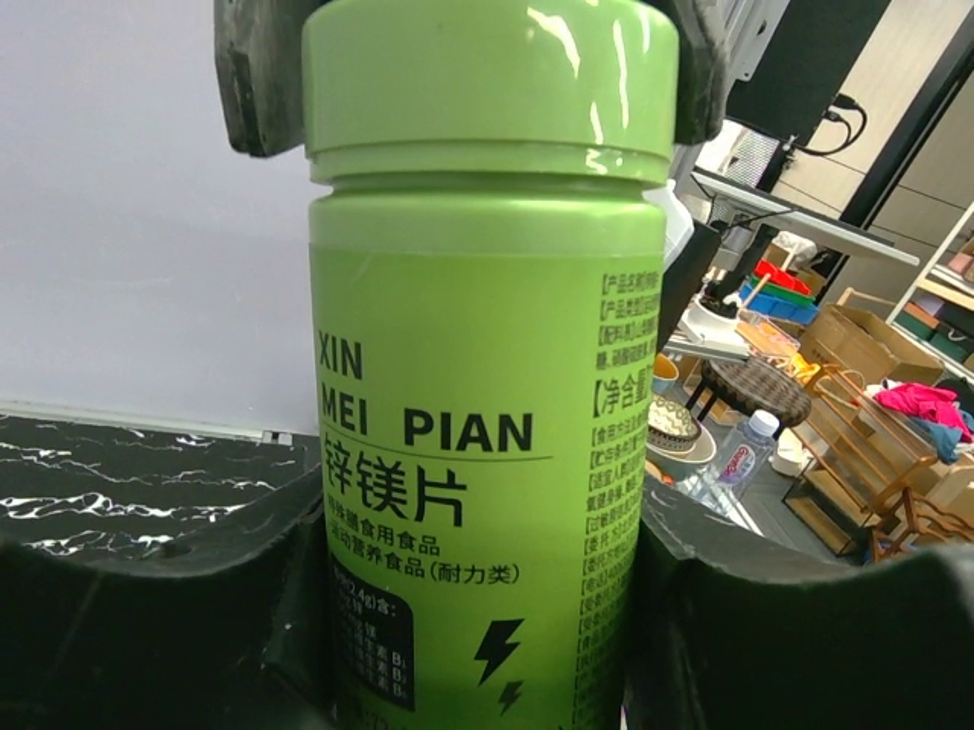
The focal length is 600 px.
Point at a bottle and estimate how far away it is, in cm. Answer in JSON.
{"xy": [489, 143], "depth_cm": 6.1}
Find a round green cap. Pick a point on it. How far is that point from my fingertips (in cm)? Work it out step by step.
Where the fingertips would meet: at (481, 447), depth ≈ 14.9 cm
Round green cap: at (417, 84), depth ≈ 6.1 cm
Forward = object depth - fingertip depth = 6.1 - 14.9 = -8.8 cm
Right of the fingertips ≈ -0.5 cm
Down from the fingertips ≈ -4.9 cm
Total distance = √(forward² + right² + down²) = √((-8.8)² + (-0.5)² + (-4.9)²) = 10.1 cm
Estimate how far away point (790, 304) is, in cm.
354.0
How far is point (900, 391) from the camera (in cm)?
224.5
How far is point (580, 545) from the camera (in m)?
0.08
